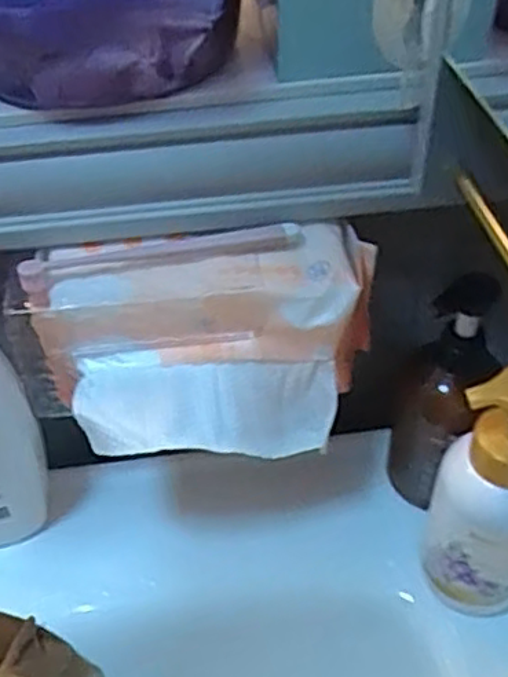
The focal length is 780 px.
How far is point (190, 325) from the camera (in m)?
0.47
